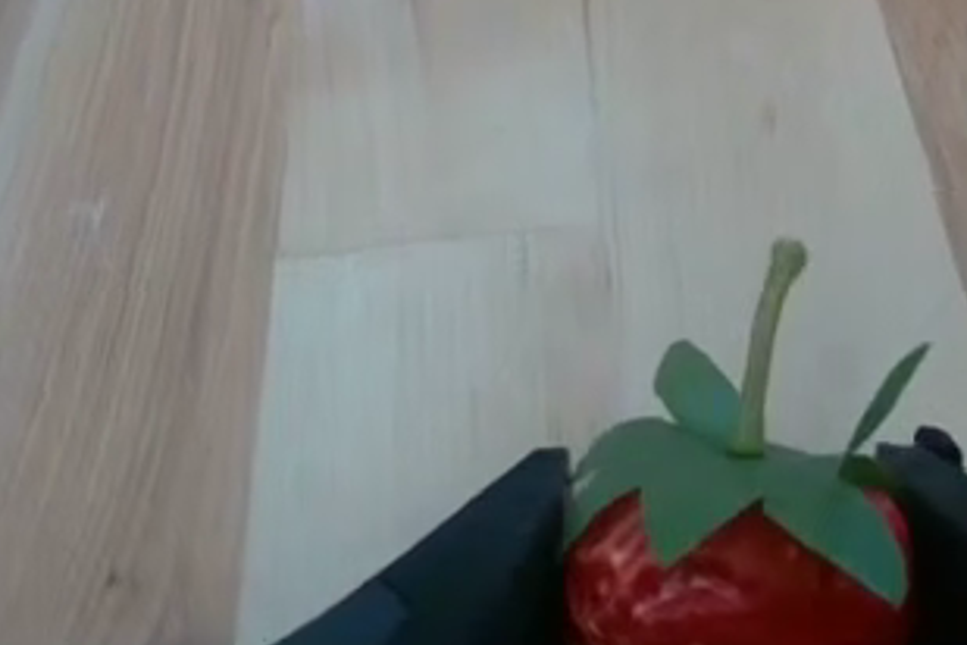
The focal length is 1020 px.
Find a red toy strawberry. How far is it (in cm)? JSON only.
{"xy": [733, 565], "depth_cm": 8.2}
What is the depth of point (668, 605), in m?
0.08
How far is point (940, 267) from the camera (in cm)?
12.9
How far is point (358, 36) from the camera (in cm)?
15.5
